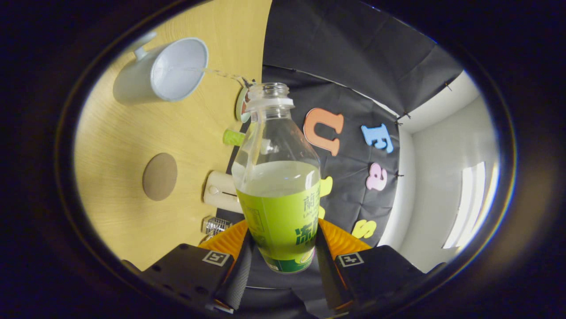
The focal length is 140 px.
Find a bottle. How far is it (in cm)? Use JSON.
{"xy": [276, 169], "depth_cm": 8.4}
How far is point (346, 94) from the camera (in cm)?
92.4
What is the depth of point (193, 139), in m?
0.294
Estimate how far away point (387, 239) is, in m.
1.043
